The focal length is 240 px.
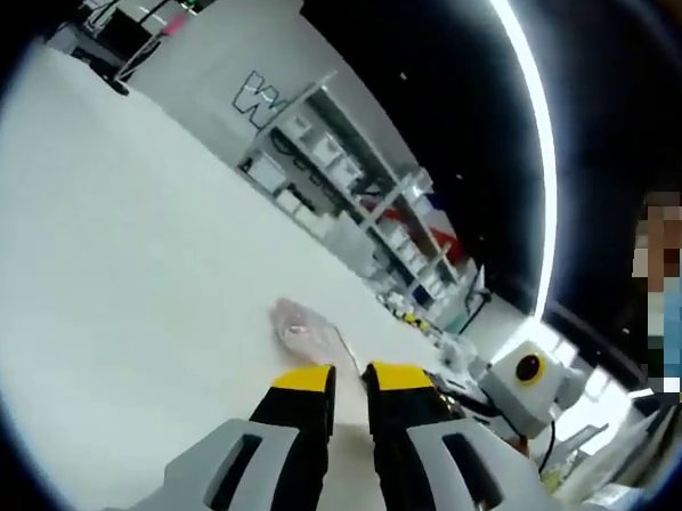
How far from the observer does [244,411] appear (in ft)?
0.293

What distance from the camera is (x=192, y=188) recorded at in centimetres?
30.3

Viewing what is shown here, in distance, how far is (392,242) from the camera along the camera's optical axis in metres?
3.340

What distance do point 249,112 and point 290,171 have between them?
90.9 cm

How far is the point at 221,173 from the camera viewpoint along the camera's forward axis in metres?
0.657

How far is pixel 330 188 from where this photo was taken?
3.027 meters

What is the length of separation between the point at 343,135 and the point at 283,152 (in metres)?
0.747

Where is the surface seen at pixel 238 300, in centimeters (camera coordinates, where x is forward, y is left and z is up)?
(17.9, 8.2, -3.6)

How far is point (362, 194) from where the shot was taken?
3423mm

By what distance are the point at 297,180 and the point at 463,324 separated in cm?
246.2

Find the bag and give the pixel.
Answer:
[305,327]

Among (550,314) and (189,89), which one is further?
(550,314)

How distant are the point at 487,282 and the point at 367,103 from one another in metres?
4.701

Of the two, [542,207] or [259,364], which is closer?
[259,364]

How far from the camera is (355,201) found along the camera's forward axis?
263.1 centimetres

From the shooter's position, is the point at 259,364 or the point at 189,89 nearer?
the point at 259,364

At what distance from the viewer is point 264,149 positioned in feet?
8.250

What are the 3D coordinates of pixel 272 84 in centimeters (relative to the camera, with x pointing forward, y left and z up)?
(218.8, 81.0, 195.0)
